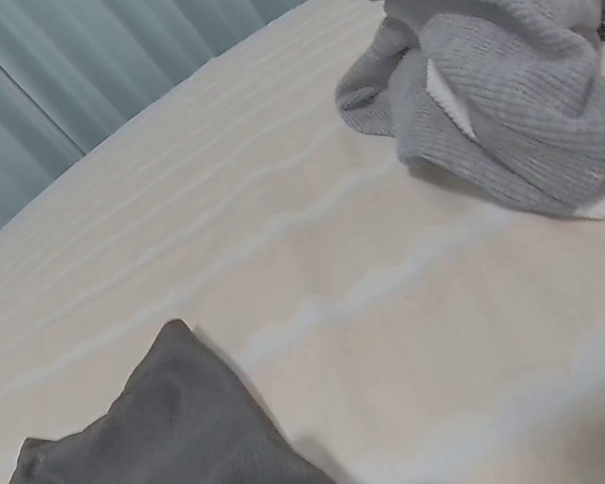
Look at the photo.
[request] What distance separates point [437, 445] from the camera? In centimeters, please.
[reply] 11.0cm or so.
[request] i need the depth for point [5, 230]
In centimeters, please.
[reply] About 98.5cm from the camera.
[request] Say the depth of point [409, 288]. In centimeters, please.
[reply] It's 16.0cm away.
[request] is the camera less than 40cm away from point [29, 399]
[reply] Yes.
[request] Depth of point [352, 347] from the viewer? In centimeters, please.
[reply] Depth: 15.1cm.
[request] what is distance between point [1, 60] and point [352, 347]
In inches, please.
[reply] They're about 60.9in apart.
